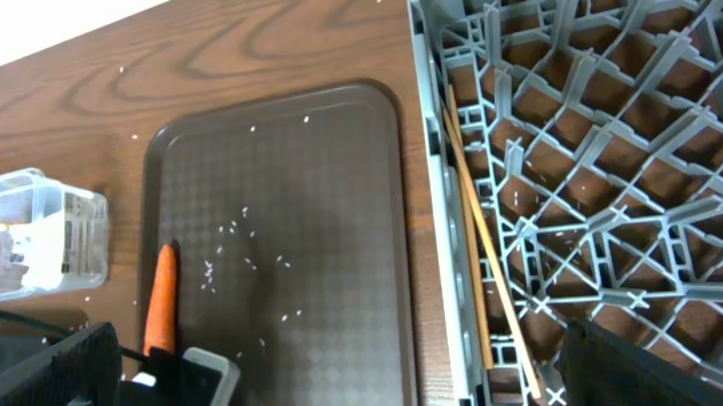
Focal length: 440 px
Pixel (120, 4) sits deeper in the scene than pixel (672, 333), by 0.22 meters.
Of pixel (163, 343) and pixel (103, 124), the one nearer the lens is pixel (163, 343).
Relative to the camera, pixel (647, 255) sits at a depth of 0.33 meters.
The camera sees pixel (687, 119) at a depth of 0.33 meters.
